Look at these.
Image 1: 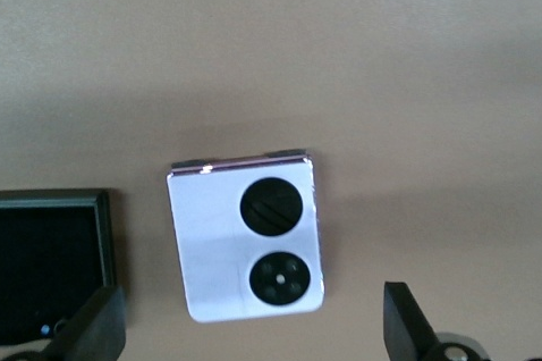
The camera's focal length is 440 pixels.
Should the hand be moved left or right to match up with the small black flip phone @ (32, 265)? left
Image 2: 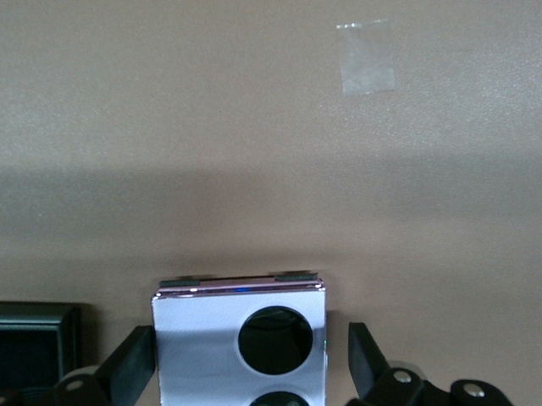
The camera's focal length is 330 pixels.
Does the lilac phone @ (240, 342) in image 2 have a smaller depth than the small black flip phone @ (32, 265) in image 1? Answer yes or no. Yes
